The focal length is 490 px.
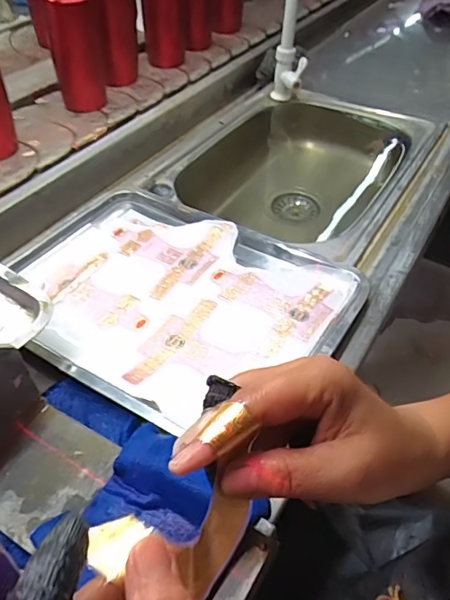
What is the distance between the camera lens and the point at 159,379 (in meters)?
0.472

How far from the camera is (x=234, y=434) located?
21.7cm

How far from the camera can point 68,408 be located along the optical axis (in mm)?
454

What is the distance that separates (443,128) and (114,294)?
645 mm

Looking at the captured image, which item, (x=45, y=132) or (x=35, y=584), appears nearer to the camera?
(x=35, y=584)

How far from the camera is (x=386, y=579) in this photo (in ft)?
1.027

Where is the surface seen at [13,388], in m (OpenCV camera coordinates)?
(-0.175, 0.073, 0.409)

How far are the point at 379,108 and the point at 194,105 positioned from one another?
13.28 inches

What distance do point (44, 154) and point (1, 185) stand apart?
0.329 feet

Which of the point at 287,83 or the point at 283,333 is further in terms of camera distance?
the point at 287,83

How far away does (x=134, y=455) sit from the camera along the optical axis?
0.375m

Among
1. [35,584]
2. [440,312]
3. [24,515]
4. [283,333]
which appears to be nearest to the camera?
[35,584]

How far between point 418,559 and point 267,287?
0.325m

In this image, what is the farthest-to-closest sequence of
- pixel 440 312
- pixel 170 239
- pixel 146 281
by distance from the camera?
pixel 440 312 → pixel 170 239 → pixel 146 281

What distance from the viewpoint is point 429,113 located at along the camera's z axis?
918 mm

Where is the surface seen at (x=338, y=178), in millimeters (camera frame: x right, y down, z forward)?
(210, -223, 907)

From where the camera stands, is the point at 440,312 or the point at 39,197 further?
the point at 440,312

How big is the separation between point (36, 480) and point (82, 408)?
3.06 inches

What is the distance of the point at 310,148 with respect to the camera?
0.880 metres

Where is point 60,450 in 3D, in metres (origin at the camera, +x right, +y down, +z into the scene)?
(-0.138, 0.127, 0.416)

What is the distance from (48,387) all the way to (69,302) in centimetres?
11.2

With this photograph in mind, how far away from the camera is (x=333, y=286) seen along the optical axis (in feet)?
1.842

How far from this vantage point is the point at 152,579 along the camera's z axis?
0.175 metres
